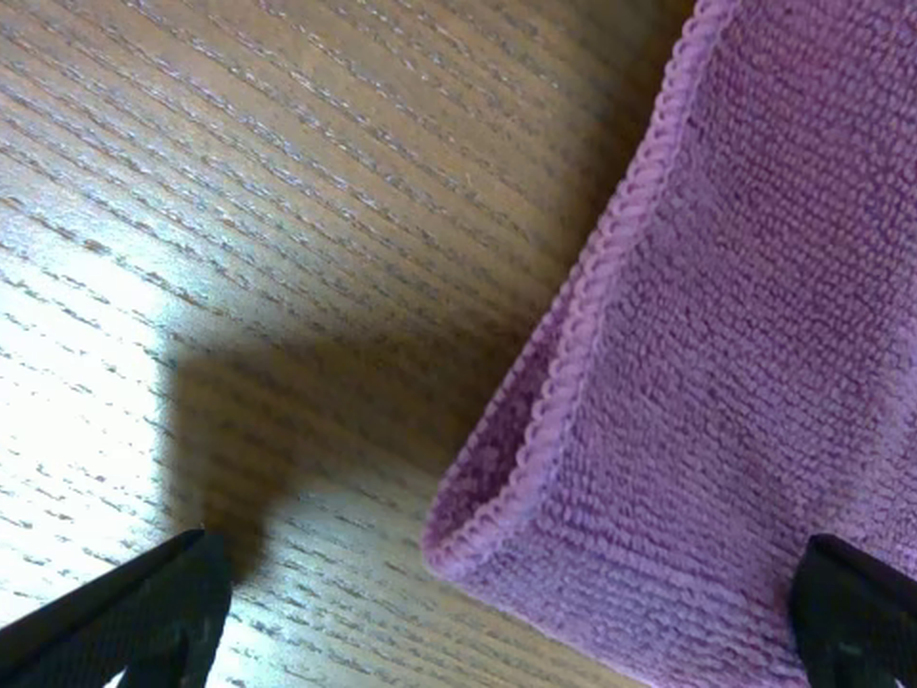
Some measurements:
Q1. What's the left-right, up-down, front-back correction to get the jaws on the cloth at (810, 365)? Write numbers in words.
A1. Right by two inches, then up by one inch, then forward by one inch

